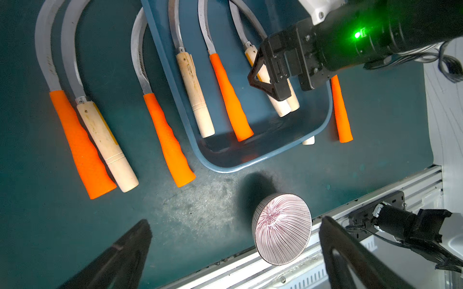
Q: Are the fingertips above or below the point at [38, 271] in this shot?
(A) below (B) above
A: (B)
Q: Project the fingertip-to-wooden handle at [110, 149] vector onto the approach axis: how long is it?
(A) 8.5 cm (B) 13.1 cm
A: (B)
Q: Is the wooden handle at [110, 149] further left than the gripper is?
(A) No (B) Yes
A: (B)
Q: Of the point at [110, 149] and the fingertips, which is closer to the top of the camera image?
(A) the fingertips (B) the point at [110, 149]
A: (B)
